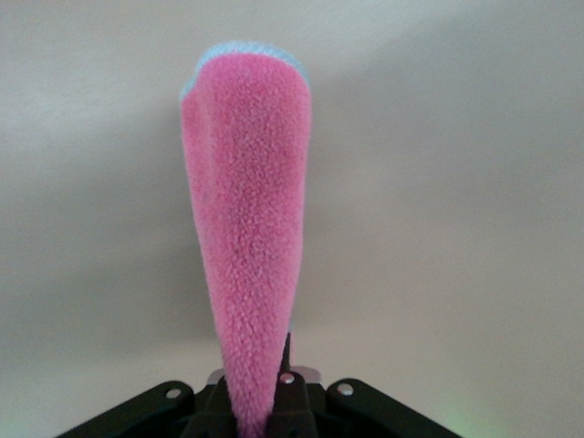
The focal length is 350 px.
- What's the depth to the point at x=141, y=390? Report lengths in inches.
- Around 18.4in
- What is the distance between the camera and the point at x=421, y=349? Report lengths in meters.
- Around 0.412m
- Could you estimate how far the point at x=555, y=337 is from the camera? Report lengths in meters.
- Around 0.395m
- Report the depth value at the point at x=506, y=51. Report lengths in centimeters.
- Around 27.4cm
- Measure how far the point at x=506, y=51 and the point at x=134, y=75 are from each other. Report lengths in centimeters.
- Around 30.3cm
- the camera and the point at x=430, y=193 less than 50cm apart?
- Yep
